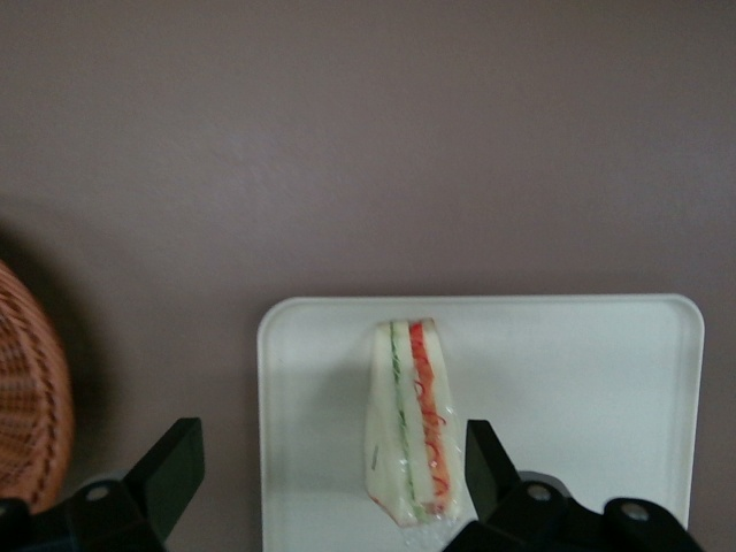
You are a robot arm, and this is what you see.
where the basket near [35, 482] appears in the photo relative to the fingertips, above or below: below
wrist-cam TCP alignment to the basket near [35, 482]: left: 8.4 inches, down: 4.1 inches
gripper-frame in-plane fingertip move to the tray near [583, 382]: right: 7.8 inches, down: 2.8 inches
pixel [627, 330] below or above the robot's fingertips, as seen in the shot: above
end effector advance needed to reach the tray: 8.3 inches
